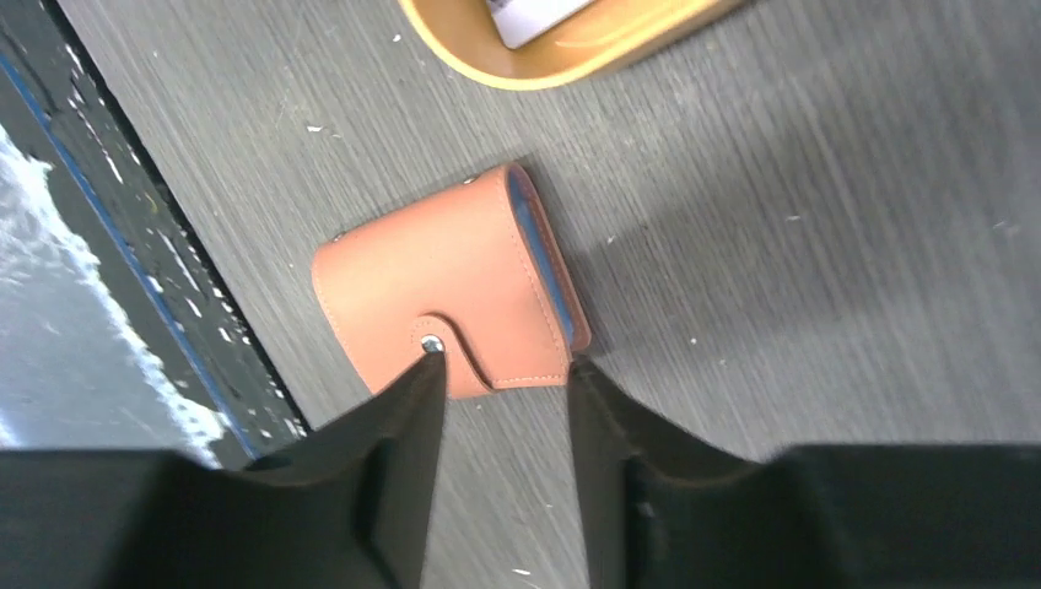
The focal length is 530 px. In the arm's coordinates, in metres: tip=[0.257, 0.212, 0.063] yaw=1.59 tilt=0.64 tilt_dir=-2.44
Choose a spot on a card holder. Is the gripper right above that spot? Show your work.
Card holder: pixel (442, 279)
Spot straight below the gripper: (552, 315)
Offset right in the picture ≈ -0.042 m
Offset up in the picture ≈ 0.007 m
Picture right, in the arm's axes = (cos(yaw), sin(yaw)) = (cos(1.59), sin(1.59)) = (-0.019, 1.000)
Picture up, in the arm's axes = (-sin(yaw), cos(yaw)) = (-1.000, -0.019)
Move = offset right × picture right + offset up × picture up = -0.042 × (-0.019, 1.000) + 0.007 × (-1.000, -0.019) = (-0.006, -0.042) m
New position = tip + move = (0.257, 0.212) + (-0.006, -0.042) = (0.251, 0.170) m
Distance to move = √((-0.006)² + (-0.042)²) = 0.042 m
Lined up (within 0.02 m)? 0.042 ≥ 0.02, so no
